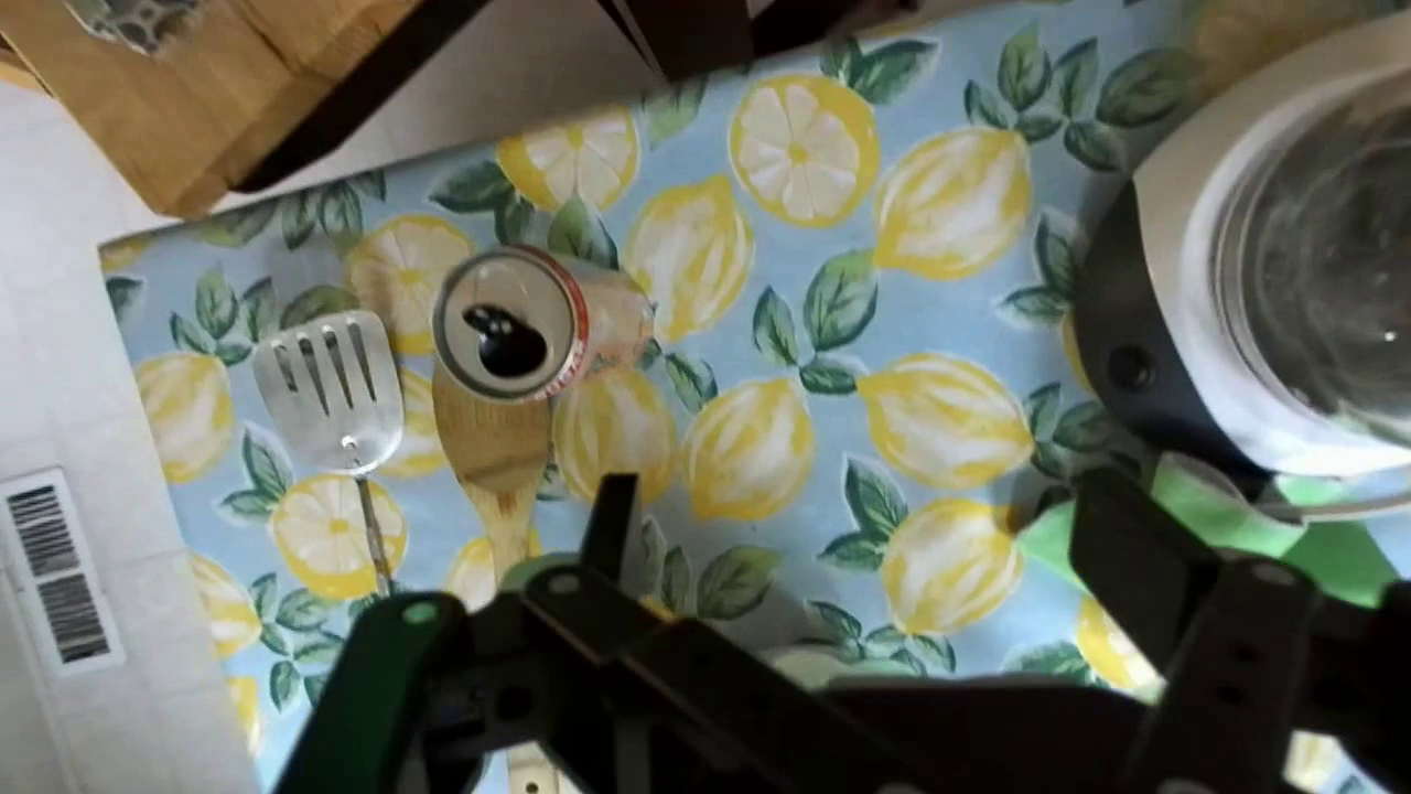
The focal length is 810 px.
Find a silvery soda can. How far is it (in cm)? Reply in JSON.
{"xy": [541, 318], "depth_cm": 28.8}
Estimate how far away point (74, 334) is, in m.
1.321
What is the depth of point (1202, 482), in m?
0.372
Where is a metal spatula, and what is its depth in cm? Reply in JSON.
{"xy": [325, 365], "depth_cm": 43.4}
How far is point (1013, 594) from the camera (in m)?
0.434
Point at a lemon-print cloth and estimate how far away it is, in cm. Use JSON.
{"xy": [844, 196], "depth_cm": 42.1}
